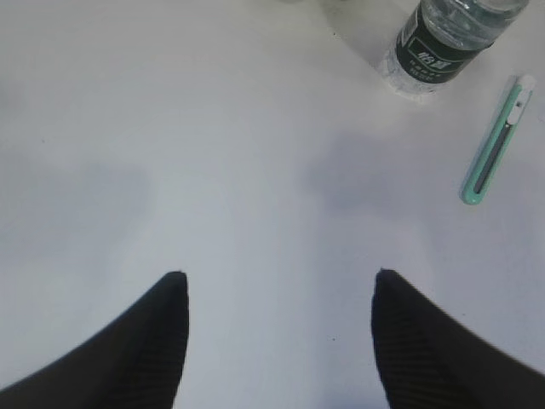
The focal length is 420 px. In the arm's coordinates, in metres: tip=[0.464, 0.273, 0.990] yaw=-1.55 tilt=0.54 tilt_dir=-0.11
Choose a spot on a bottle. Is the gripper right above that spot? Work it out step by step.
Bottle: pixel (443, 43)
Spot straight below the gripper: (255, 276)
Error right in the picture: about 0.124 m
Error up in the picture: about 0.161 m
Picture right, in the arm's axes = (cos(yaw), sin(yaw)) = (cos(-1.55), sin(-1.55)) = (0.021, -1.000)
Picture up, in the arm's axes = (-sin(yaw), cos(yaw)) = (1.000, 0.021)
Move = error right * picture right + error up * picture up = 0.124 * (0.021, -1.000) + 0.161 * (1.000, 0.021) = (0.164, -0.121) m
Target = tip + move = (0.464, 0.273) + (0.164, -0.121) = (0.628, 0.152) m
Length of the move = sqrt(0.164^2 + (-0.121)^2) = 0.204 m
Lined up (within 0.02 m)? 0.204 >= 0.02, so no
